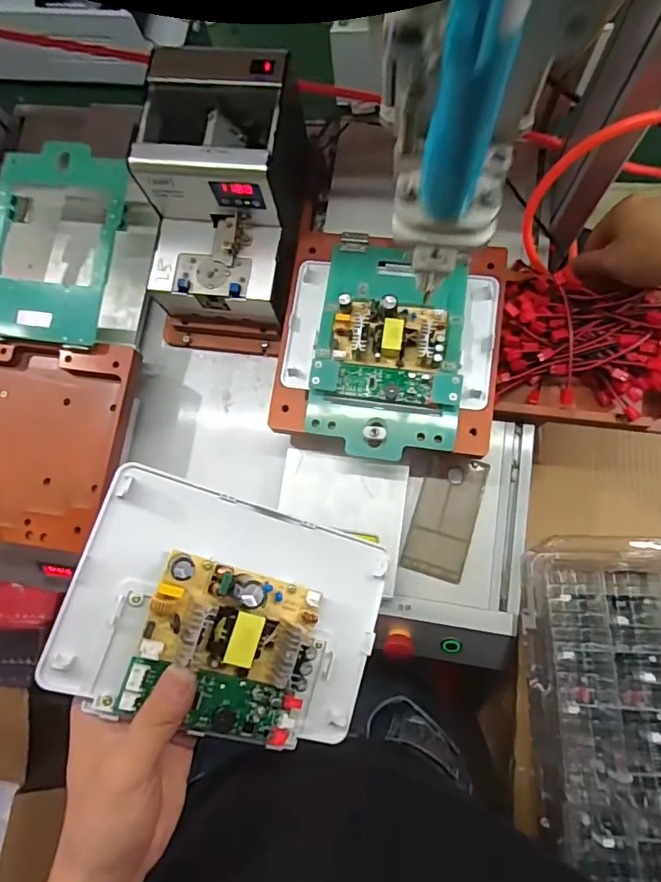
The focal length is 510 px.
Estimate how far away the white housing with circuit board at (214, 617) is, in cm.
30.1
